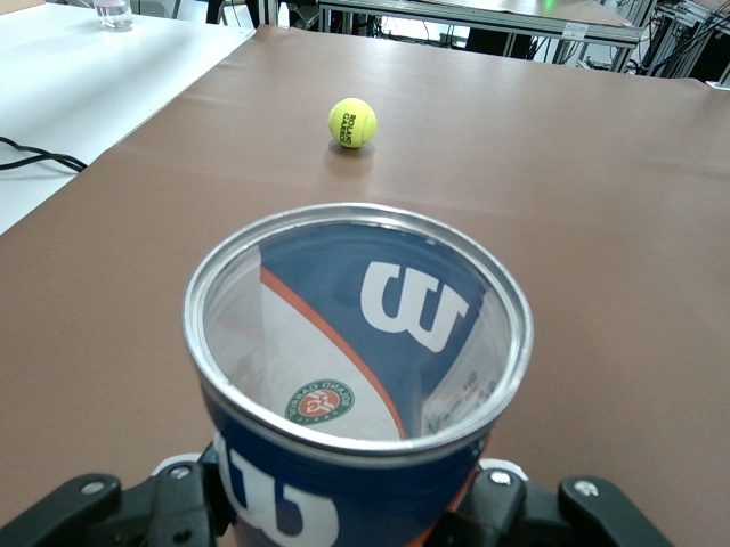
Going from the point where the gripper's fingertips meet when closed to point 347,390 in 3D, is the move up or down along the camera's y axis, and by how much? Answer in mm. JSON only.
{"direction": "up", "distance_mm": 22}

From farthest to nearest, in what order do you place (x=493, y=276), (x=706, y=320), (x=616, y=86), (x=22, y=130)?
(x=616, y=86)
(x=22, y=130)
(x=706, y=320)
(x=493, y=276)

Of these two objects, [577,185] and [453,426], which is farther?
[577,185]

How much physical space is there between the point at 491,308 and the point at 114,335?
0.33 meters

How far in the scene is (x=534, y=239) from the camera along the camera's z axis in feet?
1.67

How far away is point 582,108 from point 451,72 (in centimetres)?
29.2

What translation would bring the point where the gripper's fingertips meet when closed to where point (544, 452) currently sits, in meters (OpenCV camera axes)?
(0.134, 0.061, 0.144)

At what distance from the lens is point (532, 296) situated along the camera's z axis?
434 millimetres

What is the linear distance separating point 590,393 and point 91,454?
1.187 feet

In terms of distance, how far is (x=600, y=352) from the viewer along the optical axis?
385 mm

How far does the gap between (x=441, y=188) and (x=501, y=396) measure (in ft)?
1.67

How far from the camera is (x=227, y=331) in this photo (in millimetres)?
129

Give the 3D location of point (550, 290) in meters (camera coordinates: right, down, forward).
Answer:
(0.183, 0.012, 0.444)

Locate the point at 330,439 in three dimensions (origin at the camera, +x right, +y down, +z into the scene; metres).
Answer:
(-0.007, 0.030, 0.082)

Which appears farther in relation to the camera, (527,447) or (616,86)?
(616,86)

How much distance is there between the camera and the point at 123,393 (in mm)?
315

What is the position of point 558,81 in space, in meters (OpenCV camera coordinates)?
(0.434, -0.451, 1.003)

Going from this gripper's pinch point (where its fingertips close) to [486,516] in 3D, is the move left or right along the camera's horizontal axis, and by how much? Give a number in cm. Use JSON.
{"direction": "right", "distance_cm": 3.6}

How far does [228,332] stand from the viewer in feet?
0.42

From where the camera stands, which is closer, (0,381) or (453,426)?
(453,426)

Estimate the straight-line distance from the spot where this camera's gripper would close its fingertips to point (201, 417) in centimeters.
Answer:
18.0

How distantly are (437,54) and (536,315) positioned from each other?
2.963ft

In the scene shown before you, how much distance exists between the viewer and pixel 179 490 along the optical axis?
0.11m

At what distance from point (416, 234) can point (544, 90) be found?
965mm

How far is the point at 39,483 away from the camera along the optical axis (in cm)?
26.5

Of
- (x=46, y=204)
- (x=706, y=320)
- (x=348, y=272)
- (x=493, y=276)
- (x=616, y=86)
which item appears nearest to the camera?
(x=493, y=276)

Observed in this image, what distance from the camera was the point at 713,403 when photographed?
35.3cm
